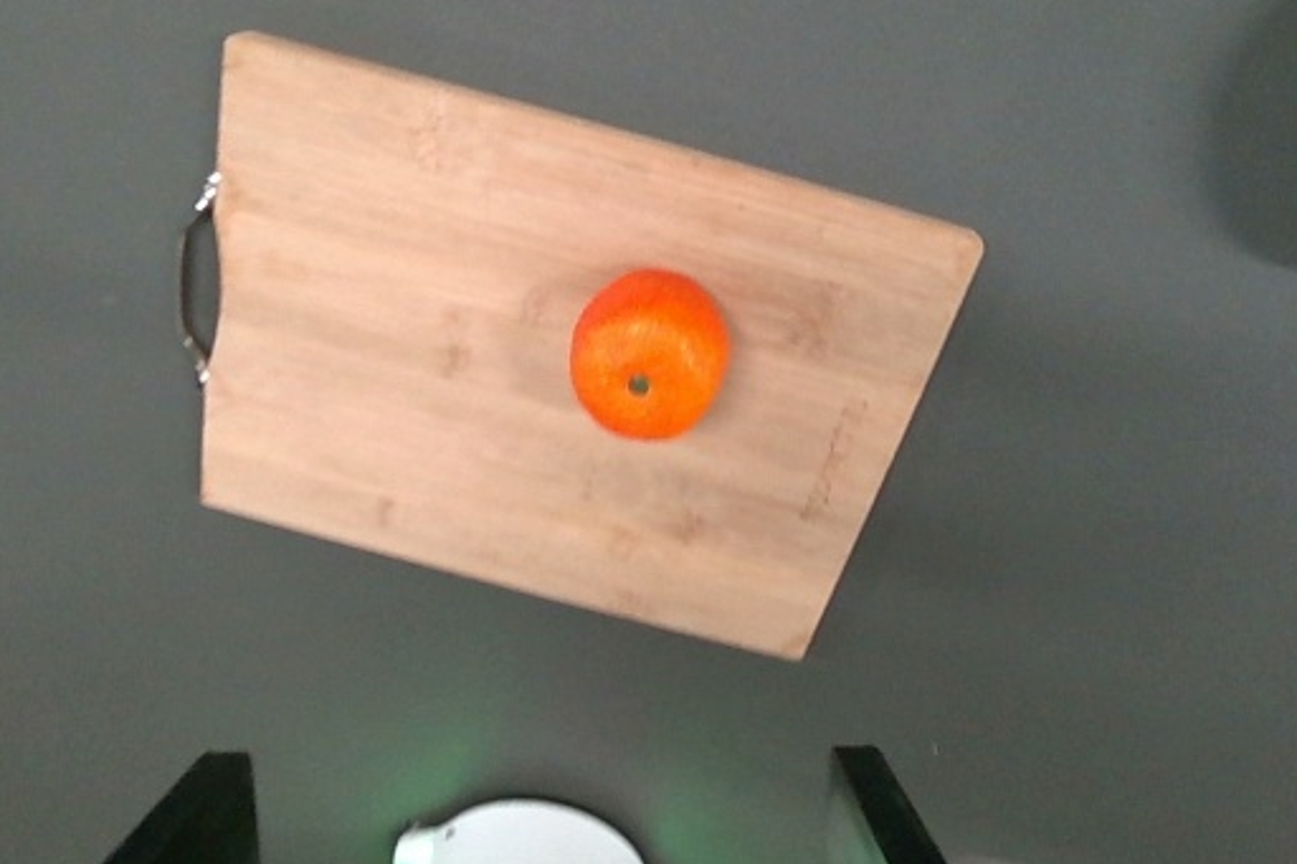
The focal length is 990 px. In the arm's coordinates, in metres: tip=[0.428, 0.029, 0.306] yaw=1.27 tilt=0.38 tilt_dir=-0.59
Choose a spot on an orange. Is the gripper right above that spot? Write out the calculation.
Orange: at (652, 355)
Where the gripper would land: (650, 321)
Offset right in the image ≈ 0.001 m
Offset up in the image ≈ -0.012 m
Image right, in the arm's axes = (cos(yaw), sin(yaw)) = (cos(1.27), sin(1.27)) = (0.296, 0.955)
Image up, in the arm's axes = (-sin(yaw), cos(yaw)) = (-0.955, 0.296)
Move = offset right × image right + offset up × image up = 0.001 × (0.296, 0.955) + (-0.012) × (-0.955, 0.296) = (0.012, -0.003) m
Target = tip + move = (0.428, 0.029) + (0.012, -0.003) = (0.440, 0.026) m
Distance to move = √(0.012² + (-0.003)²) = 0.012 m
Lined up (within 0.02 m)? 0.012 < 0.02, so yes
